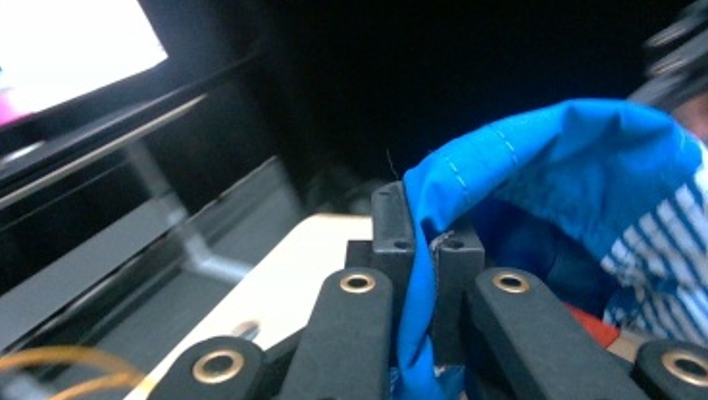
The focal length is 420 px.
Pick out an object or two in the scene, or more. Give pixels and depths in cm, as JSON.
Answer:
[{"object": "bright screen", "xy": [54, 47], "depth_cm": 169.2}]

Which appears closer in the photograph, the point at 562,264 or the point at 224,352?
the point at 224,352

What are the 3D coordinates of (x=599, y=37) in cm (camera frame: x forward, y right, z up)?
(95.2, 57.5, 38.1)

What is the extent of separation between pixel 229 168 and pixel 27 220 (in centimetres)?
112.1

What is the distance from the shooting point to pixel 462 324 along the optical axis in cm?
8.2

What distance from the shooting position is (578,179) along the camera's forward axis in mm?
106

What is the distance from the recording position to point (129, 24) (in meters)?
1.875

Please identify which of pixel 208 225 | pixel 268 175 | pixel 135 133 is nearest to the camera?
pixel 135 133

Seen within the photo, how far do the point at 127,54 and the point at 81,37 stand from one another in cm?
17.7

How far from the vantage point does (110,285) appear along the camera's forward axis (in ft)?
6.845

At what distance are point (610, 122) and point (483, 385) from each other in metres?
0.062

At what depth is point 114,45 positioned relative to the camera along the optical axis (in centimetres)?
184.3

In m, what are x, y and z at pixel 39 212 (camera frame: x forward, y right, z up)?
(1.601, -1.174, -0.047)

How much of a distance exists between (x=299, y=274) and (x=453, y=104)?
906 mm

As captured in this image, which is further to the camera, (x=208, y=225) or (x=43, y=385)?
(x=208, y=225)

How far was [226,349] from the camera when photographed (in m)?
0.061

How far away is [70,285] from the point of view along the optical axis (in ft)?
5.120

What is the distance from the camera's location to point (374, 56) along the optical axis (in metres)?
1.385
